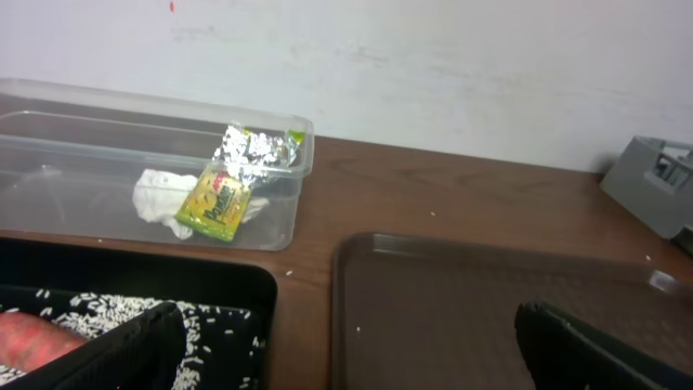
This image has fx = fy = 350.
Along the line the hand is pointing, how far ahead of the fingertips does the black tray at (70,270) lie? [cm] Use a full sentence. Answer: The approach depth from the fingertips to the black tray at (70,270) is about 14.0 cm.
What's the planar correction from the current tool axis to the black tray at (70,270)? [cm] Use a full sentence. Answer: The gripper should go 21.0 cm to the left and 9.4 cm down.
